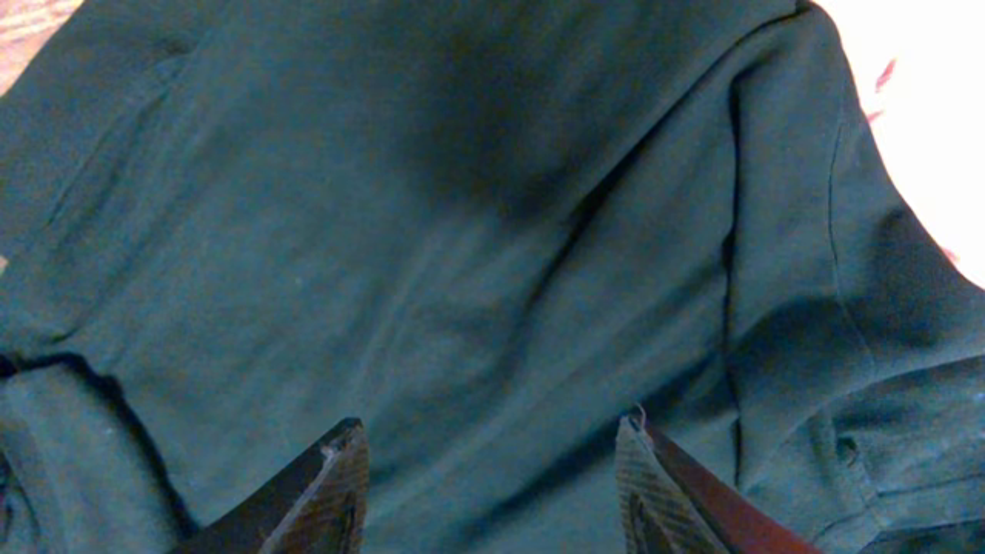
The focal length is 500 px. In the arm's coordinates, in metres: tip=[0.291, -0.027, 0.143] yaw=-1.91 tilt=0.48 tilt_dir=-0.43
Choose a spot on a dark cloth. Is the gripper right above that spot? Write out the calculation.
Dark cloth: at (467, 222)
Spot straight below the gripper: (473, 359)
Error right in the image: about -0.005 m
Error up in the image: about 0.068 m
Image right, in the arm's axes = (cos(yaw), sin(yaw)) = (cos(-1.91), sin(-1.91)) = (-0.333, -0.943)
Image up, in the arm's axes = (-sin(yaw), cos(yaw)) = (0.943, -0.333)
Move = error right * image right + error up * image up = -0.005 * (-0.333, -0.943) + 0.068 * (0.943, -0.333) = (0.066, -0.018) m
Goal = tip + move = (0.291, -0.027) + (0.066, -0.018) = (0.357, -0.045) m
Distance to move = sqrt(0.066^2 + (-0.018)^2) = 0.068 m
Lined up (within 0.02 m)? 0.068 >= 0.02, so no
